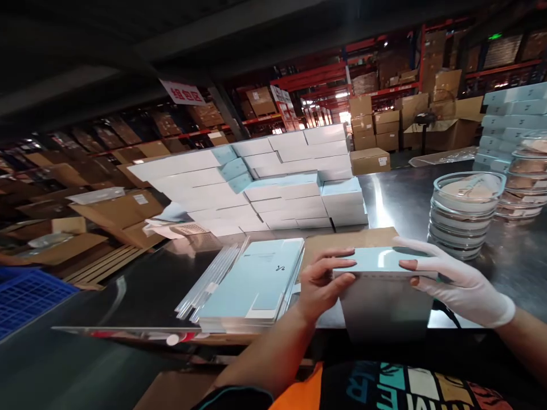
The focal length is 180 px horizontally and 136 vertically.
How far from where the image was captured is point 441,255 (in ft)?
0.612

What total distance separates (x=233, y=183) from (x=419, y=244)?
0.629 m

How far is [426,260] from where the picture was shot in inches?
7.26

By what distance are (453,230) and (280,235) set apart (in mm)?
657

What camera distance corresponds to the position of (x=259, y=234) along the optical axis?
877 millimetres

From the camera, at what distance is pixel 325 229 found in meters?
0.736

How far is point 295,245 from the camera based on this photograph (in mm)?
600

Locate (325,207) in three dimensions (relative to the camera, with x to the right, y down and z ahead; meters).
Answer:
(0.189, 0.010, 0.635)

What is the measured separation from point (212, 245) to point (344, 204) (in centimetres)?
83.5

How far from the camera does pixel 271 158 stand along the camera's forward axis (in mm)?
781

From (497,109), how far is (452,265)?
45.82 inches

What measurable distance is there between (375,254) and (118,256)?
314.6cm

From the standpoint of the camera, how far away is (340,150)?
24.64 inches

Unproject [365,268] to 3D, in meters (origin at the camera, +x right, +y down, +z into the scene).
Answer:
(0.127, 0.119, 0.228)

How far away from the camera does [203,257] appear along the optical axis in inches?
47.10

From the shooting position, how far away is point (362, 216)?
61.4cm

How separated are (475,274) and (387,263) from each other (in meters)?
0.099

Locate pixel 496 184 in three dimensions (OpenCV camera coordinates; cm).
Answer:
(46.9, -6.0, 27.1)
